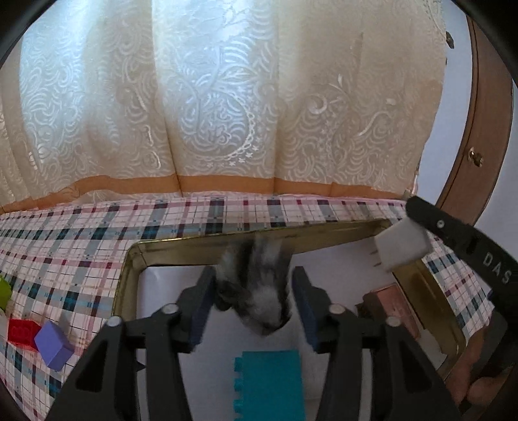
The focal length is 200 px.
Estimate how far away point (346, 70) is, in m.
0.182
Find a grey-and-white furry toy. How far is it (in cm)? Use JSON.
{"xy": [256, 288], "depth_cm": 9.2}
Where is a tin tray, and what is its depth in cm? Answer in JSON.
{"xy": [129, 275], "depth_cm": 14.0}
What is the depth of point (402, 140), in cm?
25.2
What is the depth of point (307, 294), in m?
0.087
